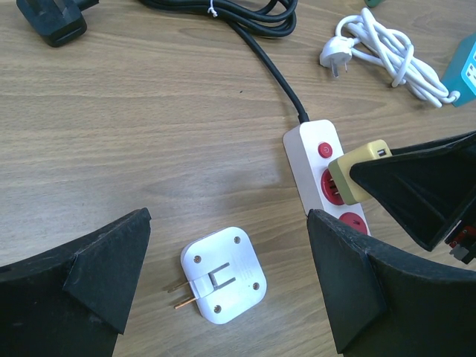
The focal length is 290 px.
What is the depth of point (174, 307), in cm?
21.7
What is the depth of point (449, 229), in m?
0.17
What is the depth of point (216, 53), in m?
0.29
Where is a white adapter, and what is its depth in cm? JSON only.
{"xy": [220, 264], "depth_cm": 22.4}
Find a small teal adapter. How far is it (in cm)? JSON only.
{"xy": [460, 74], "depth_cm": 42.0}
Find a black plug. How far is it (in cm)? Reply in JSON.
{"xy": [58, 21], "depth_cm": 21.0}
